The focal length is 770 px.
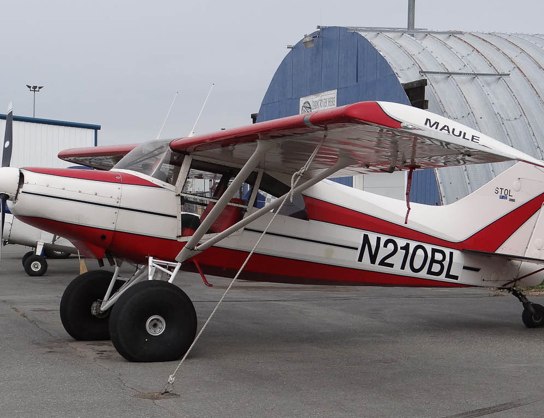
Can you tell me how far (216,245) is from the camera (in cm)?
937

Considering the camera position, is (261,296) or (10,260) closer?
(261,296)

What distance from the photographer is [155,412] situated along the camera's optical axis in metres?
6.10

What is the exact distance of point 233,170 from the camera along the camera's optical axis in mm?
9437

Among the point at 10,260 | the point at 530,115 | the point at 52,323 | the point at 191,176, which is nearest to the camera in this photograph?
the point at 191,176

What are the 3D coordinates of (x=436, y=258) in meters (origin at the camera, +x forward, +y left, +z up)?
(10.43, -2.26, -0.68)

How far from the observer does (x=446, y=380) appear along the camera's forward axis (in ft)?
24.5

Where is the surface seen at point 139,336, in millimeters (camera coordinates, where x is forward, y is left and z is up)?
(8201, 1408, -1354)

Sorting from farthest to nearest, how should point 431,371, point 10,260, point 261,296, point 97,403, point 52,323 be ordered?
1. point 10,260
2. point 261,296
3. point 52,323
4. point 431,371
5. point 97,403

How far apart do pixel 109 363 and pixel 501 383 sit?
4.06 metres

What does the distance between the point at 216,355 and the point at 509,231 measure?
15.6 ft

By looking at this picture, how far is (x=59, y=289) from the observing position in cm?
1635

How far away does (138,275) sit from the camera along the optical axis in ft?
31.1

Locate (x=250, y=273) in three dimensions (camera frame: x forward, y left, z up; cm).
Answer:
(978, 27, -83)

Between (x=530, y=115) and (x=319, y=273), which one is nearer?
(x=319, y=273)

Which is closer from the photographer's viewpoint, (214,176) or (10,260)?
(214,176)

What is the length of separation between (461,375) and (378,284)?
2746 mm

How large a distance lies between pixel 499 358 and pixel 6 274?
46.9 feet

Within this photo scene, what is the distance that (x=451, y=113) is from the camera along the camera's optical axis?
19.3 m

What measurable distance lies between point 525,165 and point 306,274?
3846 mm

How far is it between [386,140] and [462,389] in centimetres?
254

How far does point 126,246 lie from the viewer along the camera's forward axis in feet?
29.5

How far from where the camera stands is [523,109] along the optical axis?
19717 mm
